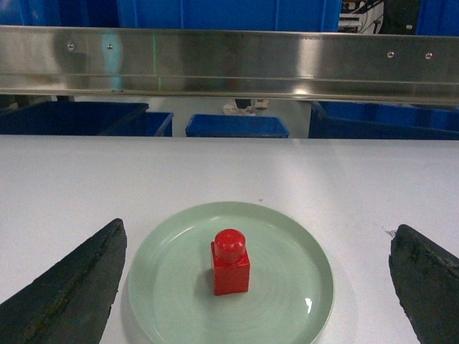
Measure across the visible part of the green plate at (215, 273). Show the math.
Physical span ~ 18.7 cm
Endpoints: (129, 273), (331, 273)
Span in pixels = 331 - 129 = 202 px
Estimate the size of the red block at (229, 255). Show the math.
Physical span ~ 5.9 cm
Endpoints: (228, 229), (232, 293)
Span in pixels = sqrt((232 - 228)**2 + (293 - 229)**2) = 64 px
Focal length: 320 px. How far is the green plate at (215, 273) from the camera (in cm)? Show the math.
Depth = focal length * physical span / span in pixels = 320 * 18.7 / 202 = 29.6 cm
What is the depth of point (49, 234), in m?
0.350
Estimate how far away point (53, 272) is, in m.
0.074
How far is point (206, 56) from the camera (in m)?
0.456
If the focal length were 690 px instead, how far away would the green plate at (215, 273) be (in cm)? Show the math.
Depth = focal length * physical span / span in pixels = 690 * 18.7 / 202 = 63.9 cm
